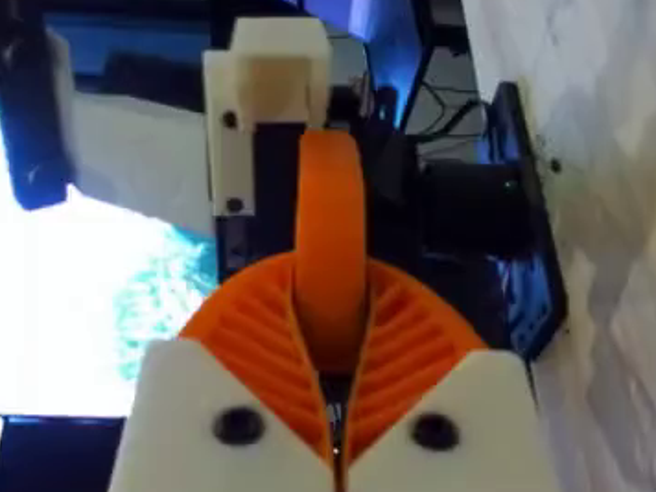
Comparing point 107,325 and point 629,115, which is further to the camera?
point 107,325

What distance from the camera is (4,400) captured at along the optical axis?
2.414 metres

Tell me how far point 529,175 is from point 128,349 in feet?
7.757

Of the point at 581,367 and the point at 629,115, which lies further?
the point at 581,367

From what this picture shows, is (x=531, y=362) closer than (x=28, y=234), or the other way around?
(x=531, y=362)

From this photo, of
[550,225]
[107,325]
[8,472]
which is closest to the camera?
[550,225]

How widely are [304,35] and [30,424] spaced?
211.3 centimetres

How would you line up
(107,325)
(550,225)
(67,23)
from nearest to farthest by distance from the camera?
1. (550,225)
2. (107,325)
3. (67,23)

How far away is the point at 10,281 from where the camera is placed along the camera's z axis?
2631mm

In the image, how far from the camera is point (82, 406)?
2.448 meters

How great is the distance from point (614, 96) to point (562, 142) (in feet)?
0.207

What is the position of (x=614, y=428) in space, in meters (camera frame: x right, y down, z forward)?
(0.137, 0.088, 0.323)

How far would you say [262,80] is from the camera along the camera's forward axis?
232mm

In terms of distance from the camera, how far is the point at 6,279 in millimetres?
2632

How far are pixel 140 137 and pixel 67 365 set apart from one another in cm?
241.1

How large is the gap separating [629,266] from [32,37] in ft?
0.991

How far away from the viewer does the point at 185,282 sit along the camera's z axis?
2.751m

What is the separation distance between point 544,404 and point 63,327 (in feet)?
8.079

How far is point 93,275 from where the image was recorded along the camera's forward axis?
2.701 metres

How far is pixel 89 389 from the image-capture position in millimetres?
2483

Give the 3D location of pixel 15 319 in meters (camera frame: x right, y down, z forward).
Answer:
(-1.190, 0.281, 2.564)

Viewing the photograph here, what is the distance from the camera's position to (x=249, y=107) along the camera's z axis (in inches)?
9.50

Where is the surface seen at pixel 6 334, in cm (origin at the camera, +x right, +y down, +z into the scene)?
(-120.9, 33.3, 252.9)
